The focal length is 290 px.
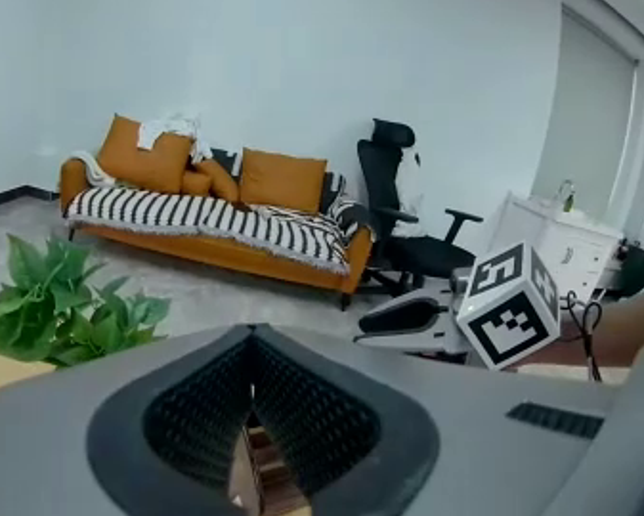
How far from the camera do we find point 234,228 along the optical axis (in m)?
1.383

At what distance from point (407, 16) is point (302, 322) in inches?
80.16

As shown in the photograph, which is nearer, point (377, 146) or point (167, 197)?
point (167, 197)

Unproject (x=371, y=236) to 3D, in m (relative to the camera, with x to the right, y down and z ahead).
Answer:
(0.240, -0.101, 1.427)

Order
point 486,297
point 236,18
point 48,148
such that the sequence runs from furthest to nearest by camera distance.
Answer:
point 48,148
point 236,18
point 486,297

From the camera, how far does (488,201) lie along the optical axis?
2219mm

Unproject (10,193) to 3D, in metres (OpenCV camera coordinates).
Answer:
(-2.383, -0.357, 1.387)

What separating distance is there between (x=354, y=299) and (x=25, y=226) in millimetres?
2218

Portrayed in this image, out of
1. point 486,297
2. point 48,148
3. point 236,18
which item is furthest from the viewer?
point 48,148

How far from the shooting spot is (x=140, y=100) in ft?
4.925

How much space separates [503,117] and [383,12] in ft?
3.896

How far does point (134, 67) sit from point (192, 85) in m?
0.459

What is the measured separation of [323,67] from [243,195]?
0.996 meters

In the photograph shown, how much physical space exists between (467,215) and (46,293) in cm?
188.2

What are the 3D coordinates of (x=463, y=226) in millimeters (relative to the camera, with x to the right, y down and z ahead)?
(1120, -211, 2279)

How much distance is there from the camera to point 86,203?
46.39 inches

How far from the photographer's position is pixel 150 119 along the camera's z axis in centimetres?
157.3

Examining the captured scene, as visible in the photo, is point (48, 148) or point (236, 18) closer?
point (236, 18)

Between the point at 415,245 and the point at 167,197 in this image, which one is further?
the point at 415,245

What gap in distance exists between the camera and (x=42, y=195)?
1.614 meters

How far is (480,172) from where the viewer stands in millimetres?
2104

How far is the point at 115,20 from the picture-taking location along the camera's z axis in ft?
3.915

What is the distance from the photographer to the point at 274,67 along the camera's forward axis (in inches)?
61.66
